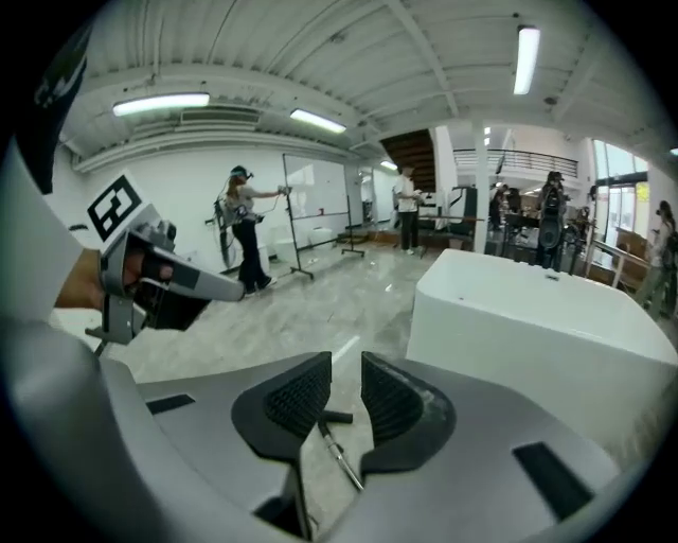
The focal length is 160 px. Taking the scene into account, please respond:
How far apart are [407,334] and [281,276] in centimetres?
204.5

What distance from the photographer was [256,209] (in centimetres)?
298.7

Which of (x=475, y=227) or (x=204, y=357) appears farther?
(x=475, y=227)

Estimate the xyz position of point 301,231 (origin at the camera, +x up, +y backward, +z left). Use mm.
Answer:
(1069, -3900, 1017)

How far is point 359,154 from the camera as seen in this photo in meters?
4.235

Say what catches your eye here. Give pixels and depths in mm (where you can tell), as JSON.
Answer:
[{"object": "wand", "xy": [346, 463]}, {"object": "nozzle", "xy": [337, 417], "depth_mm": 595}]

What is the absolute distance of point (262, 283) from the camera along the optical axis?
2.063m

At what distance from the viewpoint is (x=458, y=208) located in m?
3.012

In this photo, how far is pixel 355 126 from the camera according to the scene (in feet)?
8.994

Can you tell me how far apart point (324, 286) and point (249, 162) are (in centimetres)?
310.8

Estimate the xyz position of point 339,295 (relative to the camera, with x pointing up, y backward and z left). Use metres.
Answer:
(-0.236, -1.770, 0.025)

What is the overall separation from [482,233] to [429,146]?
2.570 metres

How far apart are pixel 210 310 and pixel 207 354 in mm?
872

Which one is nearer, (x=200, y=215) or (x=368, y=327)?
(x=368, y=327)

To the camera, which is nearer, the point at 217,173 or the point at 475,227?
the point at 217,173

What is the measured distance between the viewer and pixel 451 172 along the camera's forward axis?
10.472 ft

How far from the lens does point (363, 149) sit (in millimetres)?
3906

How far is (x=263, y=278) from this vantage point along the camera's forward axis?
81.37 inches
